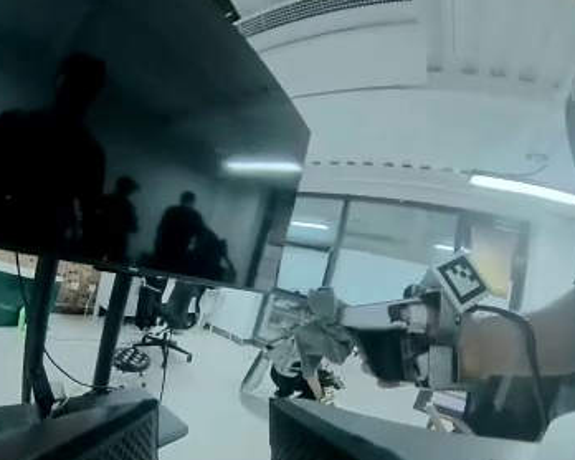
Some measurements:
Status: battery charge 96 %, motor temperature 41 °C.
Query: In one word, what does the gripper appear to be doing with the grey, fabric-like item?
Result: Holding
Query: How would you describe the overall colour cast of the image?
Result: Cool, bluish-green tint
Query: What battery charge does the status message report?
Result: The reported battery charge is 96 %.
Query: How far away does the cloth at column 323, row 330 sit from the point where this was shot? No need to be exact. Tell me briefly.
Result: The camera sees the cloth at column 323, row 330 at a depth of 11 inches.
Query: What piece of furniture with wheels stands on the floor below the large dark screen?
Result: An office chair
